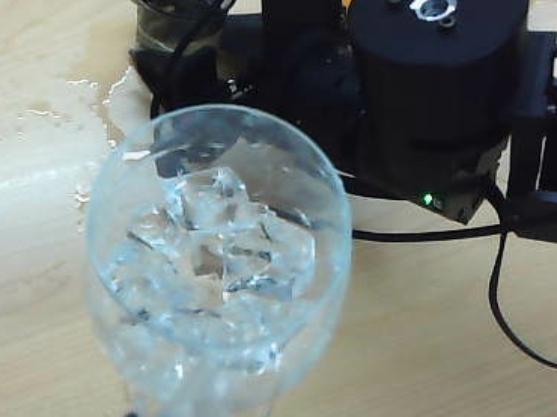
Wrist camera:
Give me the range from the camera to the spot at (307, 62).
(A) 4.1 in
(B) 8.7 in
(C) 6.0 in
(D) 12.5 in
D
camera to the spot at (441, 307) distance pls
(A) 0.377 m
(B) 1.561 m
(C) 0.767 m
A
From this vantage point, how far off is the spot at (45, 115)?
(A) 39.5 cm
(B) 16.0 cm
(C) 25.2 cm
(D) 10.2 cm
A
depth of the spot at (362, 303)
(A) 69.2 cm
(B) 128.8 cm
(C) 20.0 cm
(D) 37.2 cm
D
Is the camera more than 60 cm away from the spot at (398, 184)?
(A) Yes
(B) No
B
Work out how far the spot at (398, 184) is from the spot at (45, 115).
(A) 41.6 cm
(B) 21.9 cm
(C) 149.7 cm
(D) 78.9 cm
B
